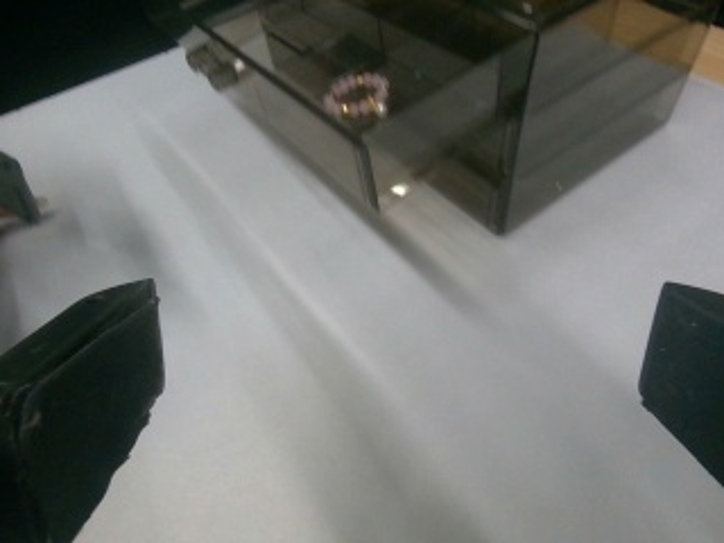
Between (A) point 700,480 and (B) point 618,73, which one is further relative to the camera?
(B) point 618,73

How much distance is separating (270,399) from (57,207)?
0.666 feet

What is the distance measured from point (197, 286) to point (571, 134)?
19.3 cm

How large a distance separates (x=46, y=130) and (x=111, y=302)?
36.3 cm

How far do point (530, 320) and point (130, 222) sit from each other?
227 mm

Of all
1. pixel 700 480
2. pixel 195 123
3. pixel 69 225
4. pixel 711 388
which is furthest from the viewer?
pixel 195 123

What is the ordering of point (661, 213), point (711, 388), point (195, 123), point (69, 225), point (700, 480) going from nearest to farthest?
point (711, 388), point (700, 480), point (661, 213), point (69, 225), point (195, 123)

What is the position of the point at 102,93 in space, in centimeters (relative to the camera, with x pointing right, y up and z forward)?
(-20.6, 14.1, 38.3)

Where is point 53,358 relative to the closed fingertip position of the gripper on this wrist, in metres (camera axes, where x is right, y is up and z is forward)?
(-0.045, -0.005, -0.052)

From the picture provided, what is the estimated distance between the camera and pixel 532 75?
178 millimetres

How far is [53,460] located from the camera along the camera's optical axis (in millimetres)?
59

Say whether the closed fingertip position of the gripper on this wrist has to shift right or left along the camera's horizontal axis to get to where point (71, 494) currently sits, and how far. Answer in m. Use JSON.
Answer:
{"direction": "left", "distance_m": 0.043}

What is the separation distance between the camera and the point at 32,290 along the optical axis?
0.26 meters

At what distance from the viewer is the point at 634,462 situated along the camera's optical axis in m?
0.18

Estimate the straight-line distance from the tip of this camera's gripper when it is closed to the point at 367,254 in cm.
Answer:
13.8

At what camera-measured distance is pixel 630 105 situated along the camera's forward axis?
24.0 centimetres

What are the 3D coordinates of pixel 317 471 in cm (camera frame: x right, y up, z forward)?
(-1.7, -7.6, 18.7)

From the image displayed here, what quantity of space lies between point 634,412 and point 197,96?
340 millimetres

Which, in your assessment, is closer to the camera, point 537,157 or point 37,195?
point 537,157

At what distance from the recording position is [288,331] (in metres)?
0.23

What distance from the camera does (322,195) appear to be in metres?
0.28

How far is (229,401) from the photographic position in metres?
0.21

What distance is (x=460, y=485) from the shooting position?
0.18 meters

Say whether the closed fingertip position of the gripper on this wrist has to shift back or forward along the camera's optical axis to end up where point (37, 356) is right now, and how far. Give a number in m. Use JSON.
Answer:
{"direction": "back", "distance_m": 0.051}

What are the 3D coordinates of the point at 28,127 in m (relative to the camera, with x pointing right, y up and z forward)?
(-0.253, 0.109, 0.364)

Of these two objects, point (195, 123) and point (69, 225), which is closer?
point (69, 225)

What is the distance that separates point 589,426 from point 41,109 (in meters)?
0.43
